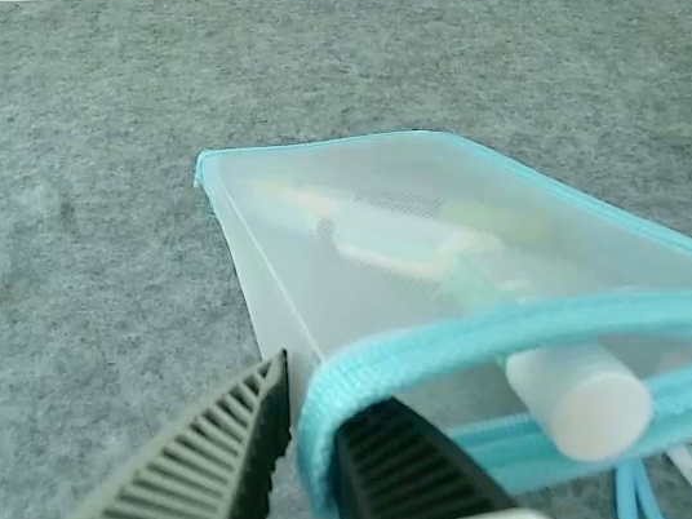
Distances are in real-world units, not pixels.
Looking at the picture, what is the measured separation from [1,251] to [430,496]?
0.226 metres

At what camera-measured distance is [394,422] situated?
102 mm

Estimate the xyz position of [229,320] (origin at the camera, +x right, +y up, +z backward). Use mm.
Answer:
(-45, -24, -225)

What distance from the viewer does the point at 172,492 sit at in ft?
0.278

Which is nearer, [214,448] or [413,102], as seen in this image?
[214,448]

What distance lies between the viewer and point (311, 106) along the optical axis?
289 millimetres

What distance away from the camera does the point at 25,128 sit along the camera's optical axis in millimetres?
283

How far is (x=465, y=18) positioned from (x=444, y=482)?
0.977ft

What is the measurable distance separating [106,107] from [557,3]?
0.251 metres

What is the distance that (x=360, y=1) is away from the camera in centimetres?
33.7

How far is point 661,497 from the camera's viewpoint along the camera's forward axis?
0.188m

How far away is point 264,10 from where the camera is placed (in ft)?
1.092

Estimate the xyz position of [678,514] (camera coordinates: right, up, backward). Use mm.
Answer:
(107, -82, -185)

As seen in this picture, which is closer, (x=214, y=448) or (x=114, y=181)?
(x=214, y=448)

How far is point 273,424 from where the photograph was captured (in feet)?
0.361

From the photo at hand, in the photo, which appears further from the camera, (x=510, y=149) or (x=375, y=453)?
(x=510, y=149)

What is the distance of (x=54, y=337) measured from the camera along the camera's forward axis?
0.222m

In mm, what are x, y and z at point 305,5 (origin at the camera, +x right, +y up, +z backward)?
(-23, 144, -336)

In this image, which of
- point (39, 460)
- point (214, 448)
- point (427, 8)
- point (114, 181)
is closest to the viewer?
point (214, 448)

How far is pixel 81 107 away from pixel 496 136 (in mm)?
202

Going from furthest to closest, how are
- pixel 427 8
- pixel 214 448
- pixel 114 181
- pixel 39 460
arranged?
1. pixel 427 8
2. pixel 114 181
3. pixel 39 460
4. pixel 214 448

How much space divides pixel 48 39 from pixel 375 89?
0.592 feet

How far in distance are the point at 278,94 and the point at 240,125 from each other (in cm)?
2.7
